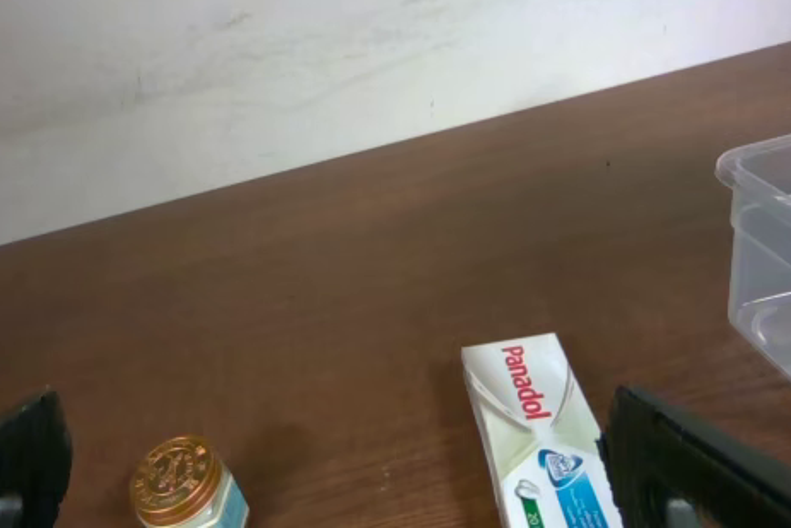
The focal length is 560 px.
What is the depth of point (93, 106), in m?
0.591
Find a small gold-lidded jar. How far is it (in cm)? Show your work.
Position in the image: (187, 494)
Edge pixels: (132, 481), (233, 481)
Span in pixels = 233 - 132 = 101 px
Physical span ~ 4.4 cm
Depth = focal length * physical span / span in pixels = 560 * 4.4 / 101 = 24.4 cm
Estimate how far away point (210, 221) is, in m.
0.572
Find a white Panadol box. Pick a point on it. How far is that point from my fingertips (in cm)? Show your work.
Where the fingertips would meet: pixel (336, 418), depth ~ 9.5 cm
White Panadol box: pixel (535, 419), depth ~ 25.0 cm
Ahead = object depth - fingertip depth = 25.0 - 9.5 = 15.5 cm
Right of the fingertips ~ 8.8 cm
Down from the fingertips ~ 5.5 cm
Distance = sqrt(ahead**2 + right**2 + down**2) = sqrt(15.5**2 + 8.8**2 + 5.5**2) = 18.7 cm
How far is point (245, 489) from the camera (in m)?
0.288
